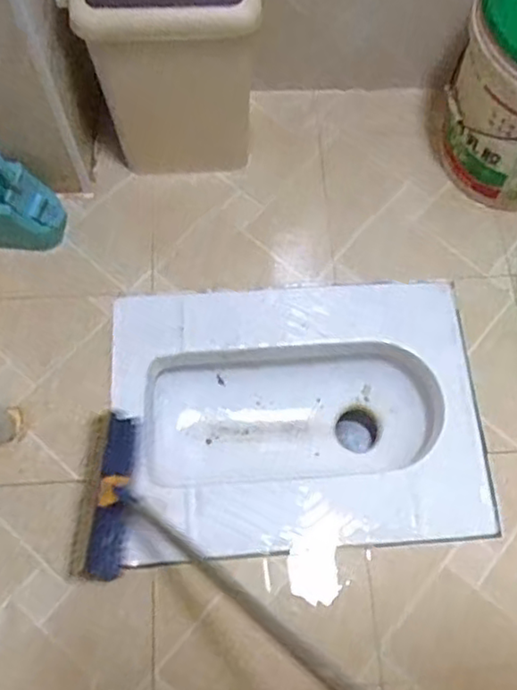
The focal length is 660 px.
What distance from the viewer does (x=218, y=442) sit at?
1113mm

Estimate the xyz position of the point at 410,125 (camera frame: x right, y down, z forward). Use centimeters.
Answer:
(27.9, -40.2, 121.0)

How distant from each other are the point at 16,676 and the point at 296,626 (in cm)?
37.3

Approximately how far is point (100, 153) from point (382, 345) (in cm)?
58.3

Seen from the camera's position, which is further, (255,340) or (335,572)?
(255,340)

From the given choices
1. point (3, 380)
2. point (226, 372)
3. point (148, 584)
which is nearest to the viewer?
point (148, 584)

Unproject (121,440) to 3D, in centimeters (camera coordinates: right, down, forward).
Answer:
(-19.2, 13.4, 94.3)

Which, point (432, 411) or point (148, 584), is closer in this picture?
point (148, 584)

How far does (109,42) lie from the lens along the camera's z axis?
2.922 ft

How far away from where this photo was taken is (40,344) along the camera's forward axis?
1.06 metres

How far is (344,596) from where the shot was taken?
3.056 ft

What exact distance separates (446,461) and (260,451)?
12.20 inches

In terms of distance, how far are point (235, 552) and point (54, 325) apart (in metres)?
0.46

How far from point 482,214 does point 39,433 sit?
2.707ft

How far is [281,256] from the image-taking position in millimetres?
1114

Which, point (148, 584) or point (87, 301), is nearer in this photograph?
point (148, 584)

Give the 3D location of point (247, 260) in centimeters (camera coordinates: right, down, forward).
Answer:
(-1.7, -14.2, 112.3)

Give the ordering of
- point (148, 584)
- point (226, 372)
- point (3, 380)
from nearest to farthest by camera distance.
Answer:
point (148, 584), point (3, 380), point (226, 372)

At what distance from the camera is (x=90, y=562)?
2.964 feet

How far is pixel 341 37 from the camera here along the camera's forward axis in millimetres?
1153

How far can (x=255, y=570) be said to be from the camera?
934 millimetres

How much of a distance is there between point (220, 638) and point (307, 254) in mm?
600

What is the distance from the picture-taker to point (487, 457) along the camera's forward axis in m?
0.99
